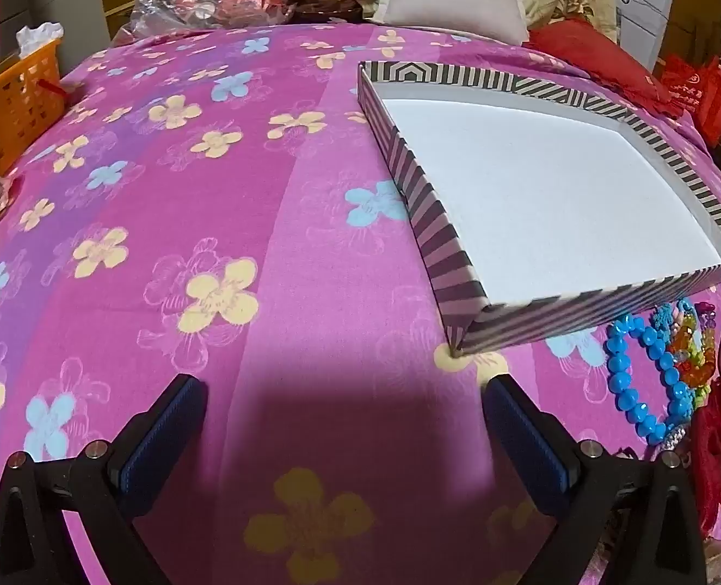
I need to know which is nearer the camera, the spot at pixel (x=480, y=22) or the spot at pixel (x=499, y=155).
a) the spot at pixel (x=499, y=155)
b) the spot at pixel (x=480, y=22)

a) the spot at pixel (x=499, y=155)

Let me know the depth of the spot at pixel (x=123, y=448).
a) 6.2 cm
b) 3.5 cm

a) 6.2 cm

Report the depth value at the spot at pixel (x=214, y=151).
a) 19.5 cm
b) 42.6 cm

a) 19.5 cm

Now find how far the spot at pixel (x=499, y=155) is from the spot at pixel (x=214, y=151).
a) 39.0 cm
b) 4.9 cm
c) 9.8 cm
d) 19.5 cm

d) 19.5 cm

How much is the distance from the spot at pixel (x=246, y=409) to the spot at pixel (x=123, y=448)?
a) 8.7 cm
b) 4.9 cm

b) 4.9 cm

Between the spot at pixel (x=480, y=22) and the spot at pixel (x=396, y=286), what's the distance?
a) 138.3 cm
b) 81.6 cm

b) 81.6 cm

